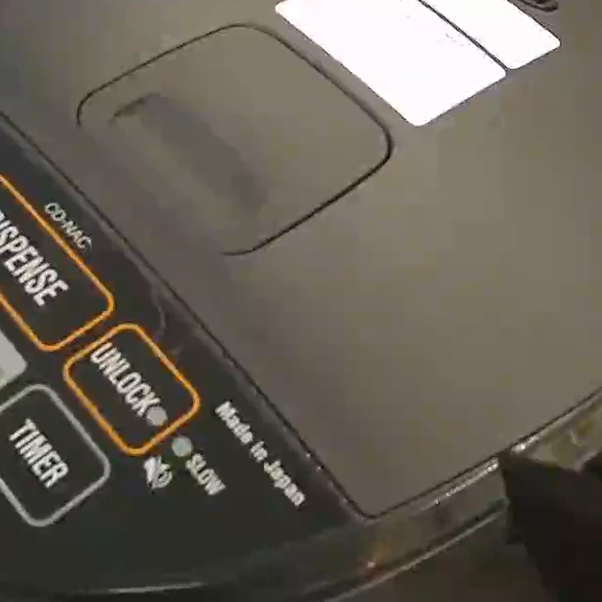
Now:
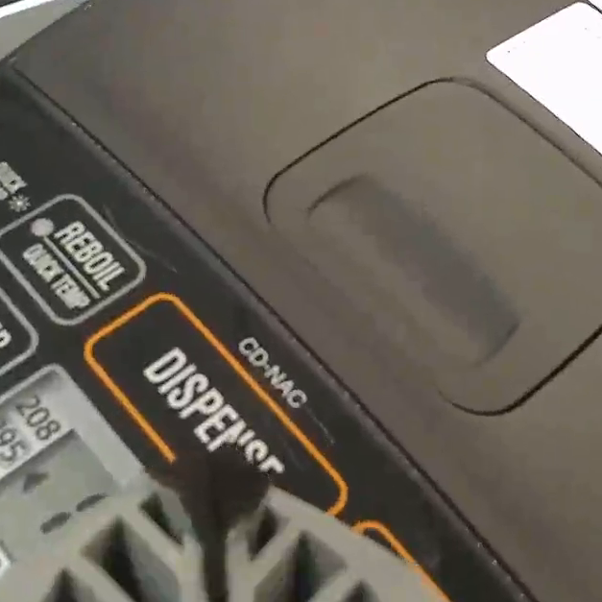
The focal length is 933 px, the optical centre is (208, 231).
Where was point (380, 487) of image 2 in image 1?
[140, 301]
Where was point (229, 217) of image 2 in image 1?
[51, 123]
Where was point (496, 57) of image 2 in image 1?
[283, 8]
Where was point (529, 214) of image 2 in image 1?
[289, 119]
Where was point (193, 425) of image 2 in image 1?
[4, 259]
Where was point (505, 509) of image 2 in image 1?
[237, 318]
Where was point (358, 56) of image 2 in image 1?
[171, 9]
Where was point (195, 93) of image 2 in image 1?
[36, 37]
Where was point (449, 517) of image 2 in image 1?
[192, 321]
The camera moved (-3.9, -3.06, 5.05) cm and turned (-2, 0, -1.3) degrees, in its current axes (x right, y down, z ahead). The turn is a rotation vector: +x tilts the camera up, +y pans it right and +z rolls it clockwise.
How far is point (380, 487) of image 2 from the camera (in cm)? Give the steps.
Same point in image 1: (140, 301)
Lens distortion: small
Corrected for the turn = (140, 301) rotated by (2, 0, 1.3) degrees = (139, 267)
Parallax in x = 139 - 380 = -241 px
Pixels from centre = 139 - 208 = -69 px
Depth = (focal length · move right - pixels from centre · move ahead) / parallax = (933 · (-3.9) - (-69) · 5.05) / (-241) = (-3638.7 - (-348.45)) / (-241) = -3290.25 / (-241) = 13.7 cm
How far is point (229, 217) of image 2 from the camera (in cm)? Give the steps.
Same point in image 1: (51, 123)
Lens distortion: small
Corrected for the turn = (51, 123) rotated by (2, 0, 1.3) degrees = (53, 86)
Parallax in x = 53 - 229 = -176 px
Pixels from centre = 53 - 208 = -155 px
Depth = (focal length · move right - pixels from centre · move ahead) / parallax = (933 · (-3.9) - (-155) · 5.05) / (-176) = (-3638.7 - (-782.75)) / (-176) = -2855.95 / (-176) = 16.2 cm
